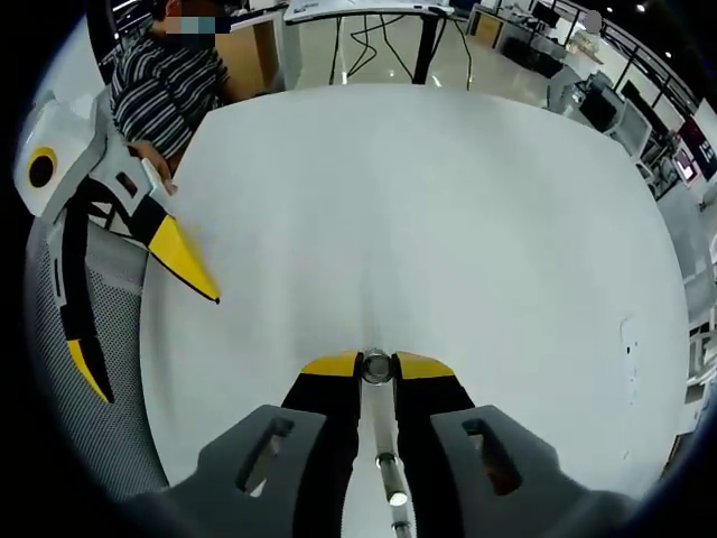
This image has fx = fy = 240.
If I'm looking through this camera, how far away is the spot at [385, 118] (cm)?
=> 28.4
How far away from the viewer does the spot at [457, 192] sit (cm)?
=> 23.4
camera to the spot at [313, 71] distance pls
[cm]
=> 154.2
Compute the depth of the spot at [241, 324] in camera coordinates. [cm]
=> 16.6
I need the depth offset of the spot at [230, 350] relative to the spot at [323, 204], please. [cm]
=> -6.3
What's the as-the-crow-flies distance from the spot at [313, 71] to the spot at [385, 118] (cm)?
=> 195.5
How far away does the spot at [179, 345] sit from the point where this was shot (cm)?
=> 15.0
